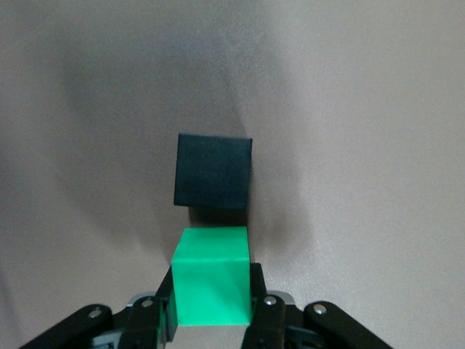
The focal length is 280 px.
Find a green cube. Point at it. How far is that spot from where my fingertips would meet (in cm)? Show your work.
Where the fingertips would meet: pixel (215, 278), depth ≈ 16.4 cm
Green cube: pixel (211, 263), depth ≈ 12.3 cm
Forward = object depth − fingertip depth = 12.3 − 16.4 = -4.1 cm
Right of the fingertips ≈ 0.1 cm
Down from the fingertips ≈ -2.1 cm
Total distance = √(forward² + right² + down²) = √((-4.1)² + 0.1² + (-2.1)²) = 4.6 cm
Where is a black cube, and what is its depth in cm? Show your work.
Position in the image: (213, 163)
Opposite edges: (176, 169), (249, 174)
Span in pixels = √((249 − 176)² + (174 − 169)²) = 73 px
Actual span ≈ 3.3 cm
Depth = focal length × actual span / span in pixels = 280 × 3.3 / 73 = 12.7 cm
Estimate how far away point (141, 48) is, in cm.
16.6
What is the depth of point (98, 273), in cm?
17.0
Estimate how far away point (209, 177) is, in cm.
12.7
